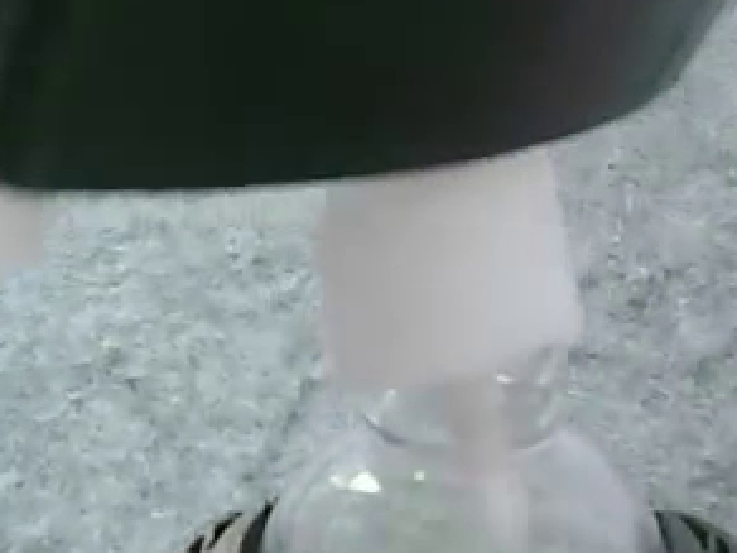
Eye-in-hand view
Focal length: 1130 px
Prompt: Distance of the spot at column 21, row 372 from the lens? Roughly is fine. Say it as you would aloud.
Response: three hundred twenty-two millimetres

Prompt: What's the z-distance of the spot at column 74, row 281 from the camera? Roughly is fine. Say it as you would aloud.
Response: three hundred forty-four millimetres

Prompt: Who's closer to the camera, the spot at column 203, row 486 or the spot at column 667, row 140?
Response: the spot at column 203, row 486

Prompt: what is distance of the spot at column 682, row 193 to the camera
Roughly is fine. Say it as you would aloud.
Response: three hundred ninety-four millimetres

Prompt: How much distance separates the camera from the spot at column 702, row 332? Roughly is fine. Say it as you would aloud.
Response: three hundred forty-eight millimetres

